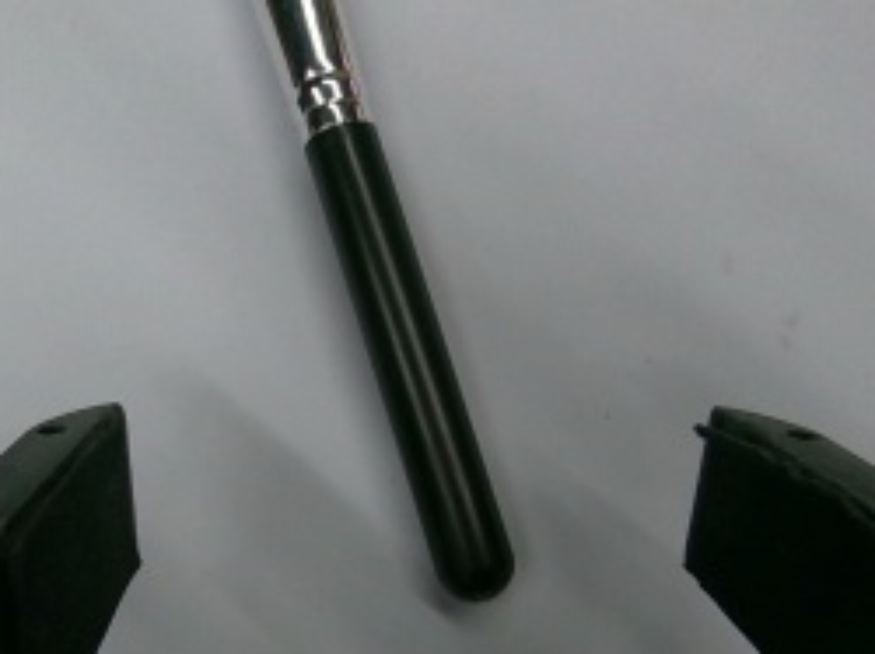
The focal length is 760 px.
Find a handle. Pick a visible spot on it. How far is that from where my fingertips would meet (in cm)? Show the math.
Where the fingertips would meet: pixel (405, 463), depth ~ 11.2 cm
Handle: pixel (400, 330), depth ~ 11.3 cm
Forward = object depth - fingertip depth = 11.3 - 11.2 = 0.1 cm
Right of the fingertips ~ -0.1 cm
Down from the fingertips ~ -2.0 cm
Straight-line distance = sqrt(forward**2 + right**2 + down**2) = sqrt(0.1**2 + (-0.1)**2 + (-2.0)**2) = 2.0 cm
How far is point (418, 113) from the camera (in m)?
0.127
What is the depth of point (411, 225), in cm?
12.5
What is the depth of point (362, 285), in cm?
11.5
